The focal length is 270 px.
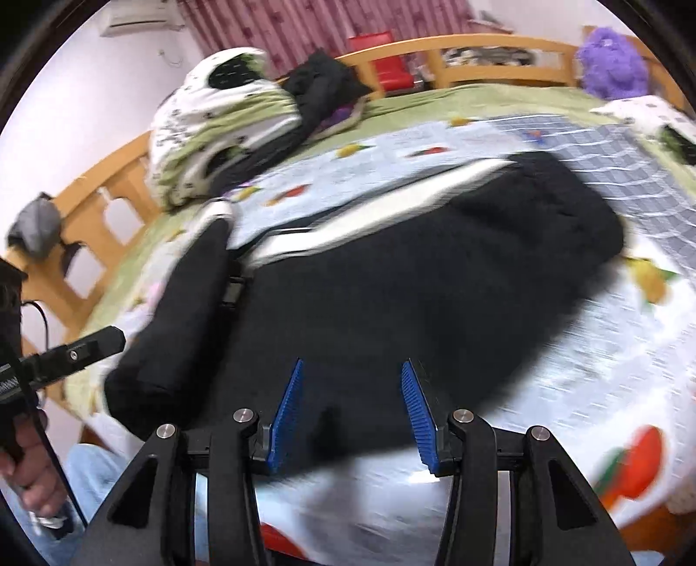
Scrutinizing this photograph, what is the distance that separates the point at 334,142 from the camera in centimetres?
64.2

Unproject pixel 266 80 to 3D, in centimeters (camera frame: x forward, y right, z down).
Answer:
(57.9, -26.2, -64.9)

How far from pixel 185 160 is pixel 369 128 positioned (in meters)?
0.564

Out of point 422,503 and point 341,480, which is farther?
point 341,480

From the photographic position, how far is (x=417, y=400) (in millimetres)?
92

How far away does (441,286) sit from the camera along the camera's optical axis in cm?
18.8

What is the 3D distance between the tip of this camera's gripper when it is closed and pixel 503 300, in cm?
11.5

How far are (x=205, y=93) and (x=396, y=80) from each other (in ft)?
4.468

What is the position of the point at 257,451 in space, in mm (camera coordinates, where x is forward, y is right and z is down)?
(64, -27, 44)

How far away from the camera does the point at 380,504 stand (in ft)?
0.405

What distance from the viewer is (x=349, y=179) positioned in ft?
1.349

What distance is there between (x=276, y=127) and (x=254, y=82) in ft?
0.590

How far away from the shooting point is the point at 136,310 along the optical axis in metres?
0.413

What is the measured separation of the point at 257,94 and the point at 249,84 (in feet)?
0.173

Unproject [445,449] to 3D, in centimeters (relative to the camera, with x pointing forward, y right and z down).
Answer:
(6.6, 2.7, 4.4)

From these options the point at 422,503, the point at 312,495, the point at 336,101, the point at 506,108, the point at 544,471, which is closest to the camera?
the point at 544,471

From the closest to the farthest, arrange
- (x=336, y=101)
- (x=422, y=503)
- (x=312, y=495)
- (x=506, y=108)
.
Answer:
(x=422, y=503) → (x=312, y=495) → (x=506, y=108) → (x=336, y=101)

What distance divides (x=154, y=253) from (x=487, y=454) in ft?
2.663

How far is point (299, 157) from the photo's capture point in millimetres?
646

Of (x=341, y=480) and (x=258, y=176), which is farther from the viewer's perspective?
(x=258, y=176)

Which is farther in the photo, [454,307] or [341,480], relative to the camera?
[454,307]

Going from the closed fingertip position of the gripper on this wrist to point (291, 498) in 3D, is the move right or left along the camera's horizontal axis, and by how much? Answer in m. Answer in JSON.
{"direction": "left", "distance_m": 0.042}

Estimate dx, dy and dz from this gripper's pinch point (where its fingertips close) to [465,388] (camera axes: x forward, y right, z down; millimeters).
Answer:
(18, 68, 20)

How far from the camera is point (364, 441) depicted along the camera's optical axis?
14.8 cm

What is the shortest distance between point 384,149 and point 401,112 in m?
0.371

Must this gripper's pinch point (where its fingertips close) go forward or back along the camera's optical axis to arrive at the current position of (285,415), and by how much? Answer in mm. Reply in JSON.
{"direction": "back", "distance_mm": 47}

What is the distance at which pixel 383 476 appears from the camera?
134 mm
